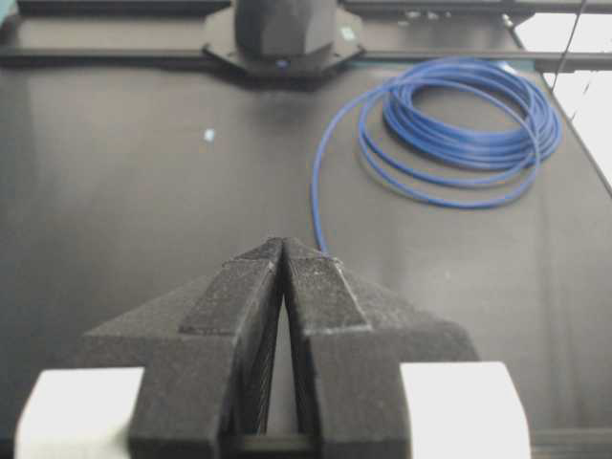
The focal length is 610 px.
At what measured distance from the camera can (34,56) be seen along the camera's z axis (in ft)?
2.010

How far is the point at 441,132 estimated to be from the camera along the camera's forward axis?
510mm

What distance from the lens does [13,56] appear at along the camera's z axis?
613 mm

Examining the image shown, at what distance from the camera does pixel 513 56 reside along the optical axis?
62.3 centimetres

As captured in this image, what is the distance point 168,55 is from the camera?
61.4 centimetres

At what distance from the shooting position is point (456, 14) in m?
0.716
